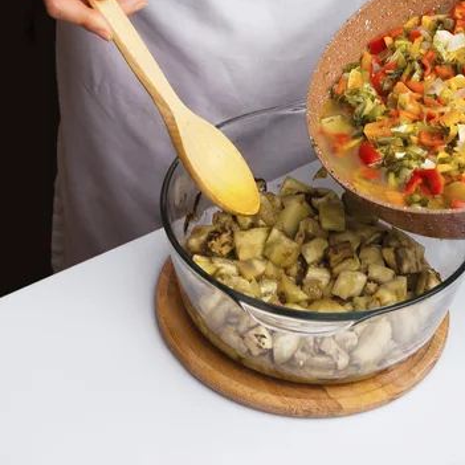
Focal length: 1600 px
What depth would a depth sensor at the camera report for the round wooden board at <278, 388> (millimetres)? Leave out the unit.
1177
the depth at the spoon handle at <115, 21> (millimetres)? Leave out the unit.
1221
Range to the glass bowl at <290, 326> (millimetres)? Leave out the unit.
1129
